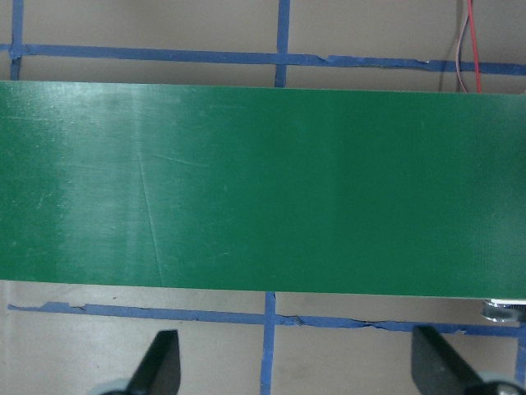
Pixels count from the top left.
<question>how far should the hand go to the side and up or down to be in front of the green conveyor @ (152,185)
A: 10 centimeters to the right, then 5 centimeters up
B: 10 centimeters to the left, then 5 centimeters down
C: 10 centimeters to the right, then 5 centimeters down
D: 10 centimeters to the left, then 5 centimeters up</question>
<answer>D</answer>
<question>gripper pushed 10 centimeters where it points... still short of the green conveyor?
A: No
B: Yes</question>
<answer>B</answer>
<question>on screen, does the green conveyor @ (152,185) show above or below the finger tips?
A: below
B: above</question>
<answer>B</answer>
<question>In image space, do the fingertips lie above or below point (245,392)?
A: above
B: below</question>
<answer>A</answer>
